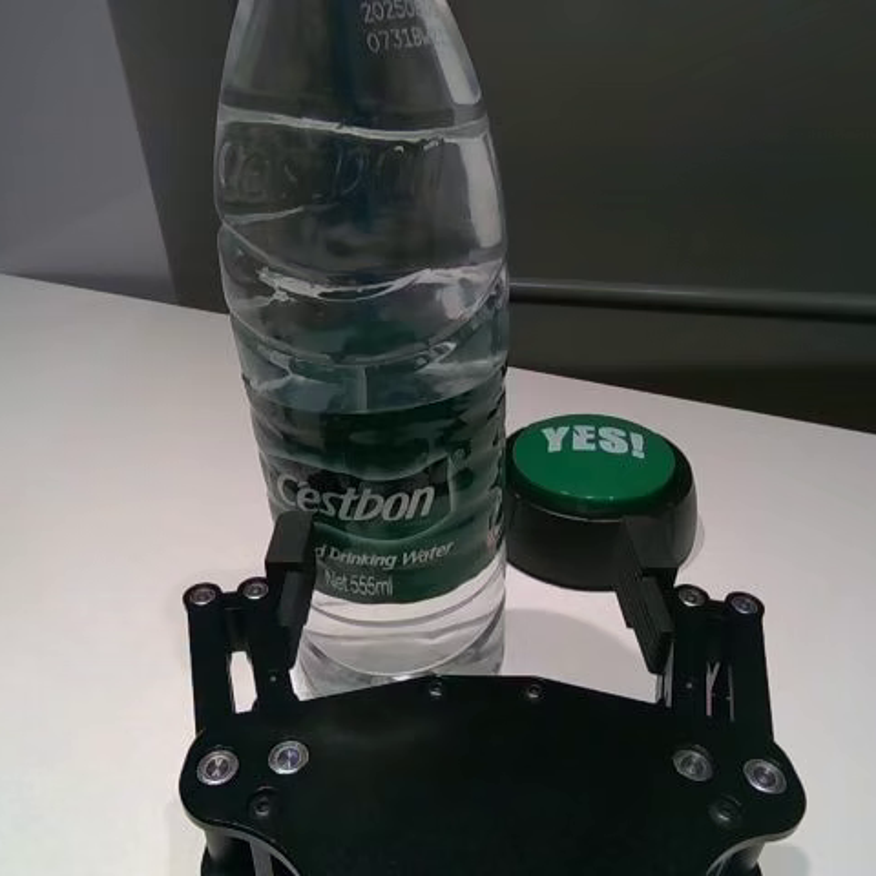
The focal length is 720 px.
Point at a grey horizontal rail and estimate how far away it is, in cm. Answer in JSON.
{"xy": [579, 292], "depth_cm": 64.1}
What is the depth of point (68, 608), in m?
0.281
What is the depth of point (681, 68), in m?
0.704
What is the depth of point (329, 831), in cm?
9.4
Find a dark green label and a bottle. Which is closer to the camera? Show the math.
Dark green label: at (400, 488), depth ≈ 15.7 cm
Bottle: at (360, 201), depth ≈ 12.8 cm
Compare the depths: 12.8 < 15.7
Closer to the camera: bottle
